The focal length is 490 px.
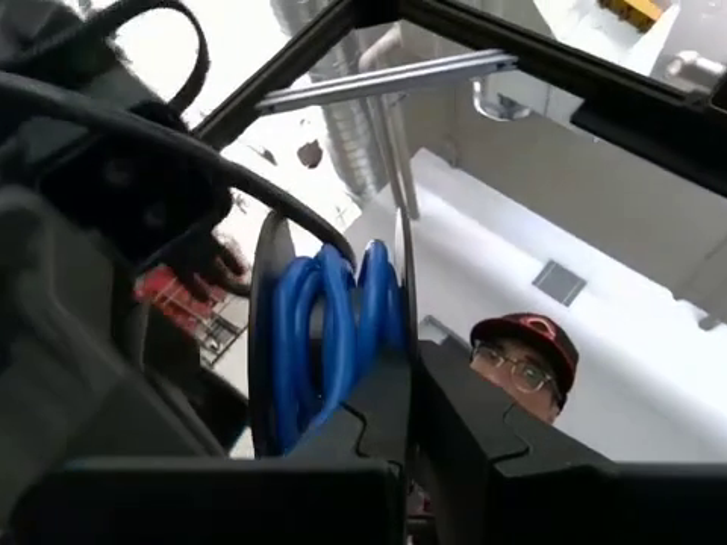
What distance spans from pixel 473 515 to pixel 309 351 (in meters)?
0.054

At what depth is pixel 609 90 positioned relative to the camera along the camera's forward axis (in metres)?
0.485

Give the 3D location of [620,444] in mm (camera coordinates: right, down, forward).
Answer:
(1625, 1089, 3081)

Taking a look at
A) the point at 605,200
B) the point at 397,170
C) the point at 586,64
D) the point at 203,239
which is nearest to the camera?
the point at 203,239

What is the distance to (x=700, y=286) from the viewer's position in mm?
3111

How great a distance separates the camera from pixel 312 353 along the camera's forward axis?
10.8 centimetres

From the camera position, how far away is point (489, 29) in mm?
541

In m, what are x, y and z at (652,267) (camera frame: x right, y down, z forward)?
(1.958, -0.035, 3.319)

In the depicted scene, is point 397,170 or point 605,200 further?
point 397,170

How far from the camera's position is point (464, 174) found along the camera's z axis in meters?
3.966

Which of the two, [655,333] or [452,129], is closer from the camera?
[655,333]

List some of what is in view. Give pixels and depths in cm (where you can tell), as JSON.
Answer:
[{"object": "blue cord", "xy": [324, 336]}, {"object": "person", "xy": [524, 356], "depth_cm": 71.6}]

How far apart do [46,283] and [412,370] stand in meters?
0.078

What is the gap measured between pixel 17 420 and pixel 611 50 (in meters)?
1.776

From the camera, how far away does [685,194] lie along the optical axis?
2680mm

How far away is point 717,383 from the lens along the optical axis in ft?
10.187

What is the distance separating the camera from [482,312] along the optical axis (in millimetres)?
3561

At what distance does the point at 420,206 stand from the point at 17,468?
3905 millimetres
